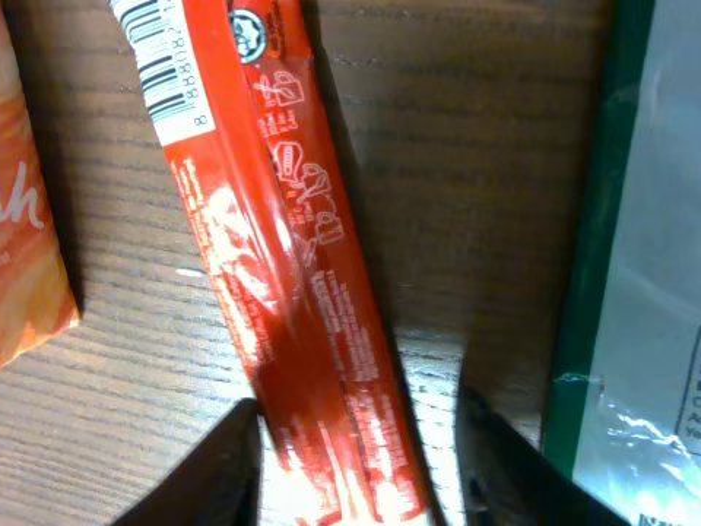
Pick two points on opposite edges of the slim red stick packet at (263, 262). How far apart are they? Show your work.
True span ≈ 2.7 cm
Edges: (212, 281), (354, 230)
Apparent span = √((354 - 212)² + (281 - 230)²) = 151 px
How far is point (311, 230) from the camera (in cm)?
8.2
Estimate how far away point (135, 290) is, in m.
0.105
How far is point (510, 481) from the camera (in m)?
0.062
